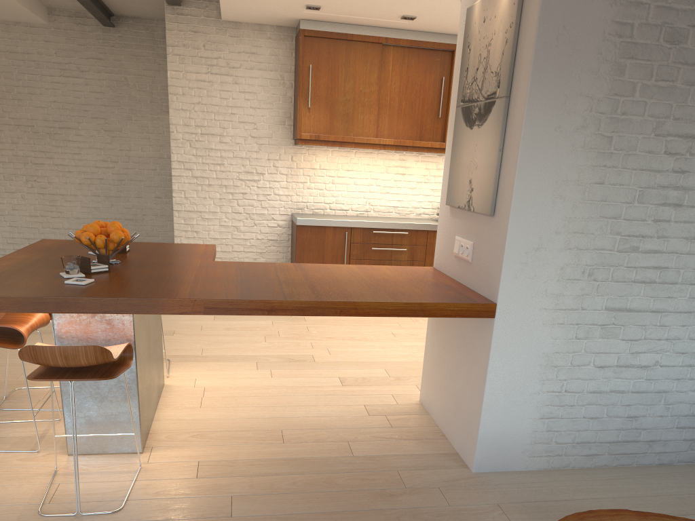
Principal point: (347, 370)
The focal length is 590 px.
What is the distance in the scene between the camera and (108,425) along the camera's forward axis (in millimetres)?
3054

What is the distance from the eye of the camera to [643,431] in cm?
325

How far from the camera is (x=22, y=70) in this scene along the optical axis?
7245mm

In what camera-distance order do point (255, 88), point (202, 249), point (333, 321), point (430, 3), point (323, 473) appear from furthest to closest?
point (255, 88)
point (333, 321)
point (430, 3)
point (202, 249)
point (323, 473)

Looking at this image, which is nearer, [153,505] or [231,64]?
[153,505]

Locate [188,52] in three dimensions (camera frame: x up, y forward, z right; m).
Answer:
(3.30, 6.14, -1.65)

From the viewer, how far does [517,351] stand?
2943 millimetres

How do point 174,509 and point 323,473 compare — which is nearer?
point 174,509

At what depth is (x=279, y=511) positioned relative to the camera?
8.86ft

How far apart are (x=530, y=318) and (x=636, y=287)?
0.56 metres

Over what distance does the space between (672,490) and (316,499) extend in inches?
73.3

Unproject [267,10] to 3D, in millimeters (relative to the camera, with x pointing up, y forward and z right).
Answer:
(3395, 5574, -751)

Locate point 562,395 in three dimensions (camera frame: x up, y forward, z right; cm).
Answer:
(-13, 308, 112)

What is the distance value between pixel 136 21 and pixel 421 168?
397cm

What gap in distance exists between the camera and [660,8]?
2.51 meters

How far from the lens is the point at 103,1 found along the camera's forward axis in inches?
259

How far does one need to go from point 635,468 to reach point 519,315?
1.19 m

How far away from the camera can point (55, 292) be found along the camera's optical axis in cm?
256

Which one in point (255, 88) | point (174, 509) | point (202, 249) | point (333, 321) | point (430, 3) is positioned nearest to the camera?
point (174, 509)

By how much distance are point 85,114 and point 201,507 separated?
265 inches

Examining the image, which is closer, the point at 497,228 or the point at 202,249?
the point at 497,228

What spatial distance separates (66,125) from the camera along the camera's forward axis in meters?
7.52

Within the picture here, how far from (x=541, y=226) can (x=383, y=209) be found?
177 inches
